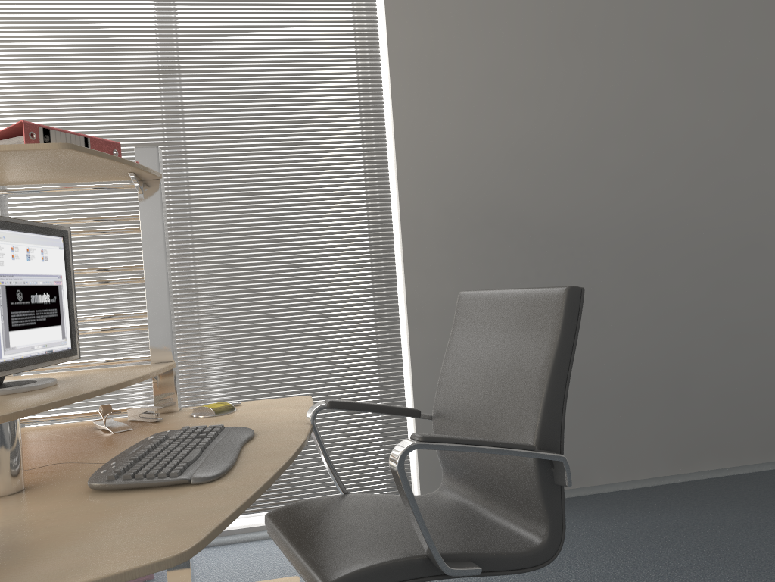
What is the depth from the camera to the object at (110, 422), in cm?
189.0
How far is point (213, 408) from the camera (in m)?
2.015
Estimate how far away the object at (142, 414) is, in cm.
197.6
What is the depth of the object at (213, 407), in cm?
211.0
